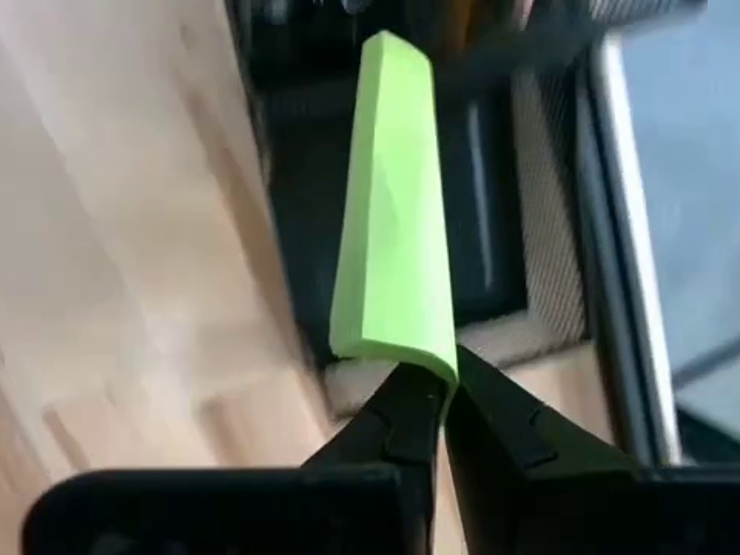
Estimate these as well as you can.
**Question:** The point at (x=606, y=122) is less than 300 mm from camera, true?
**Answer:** yes

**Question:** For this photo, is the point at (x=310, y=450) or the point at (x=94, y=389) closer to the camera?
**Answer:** the point at (x=94, y=389)

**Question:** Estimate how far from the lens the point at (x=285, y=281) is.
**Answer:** about 204 mm

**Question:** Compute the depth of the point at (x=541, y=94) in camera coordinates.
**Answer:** about 209 mm

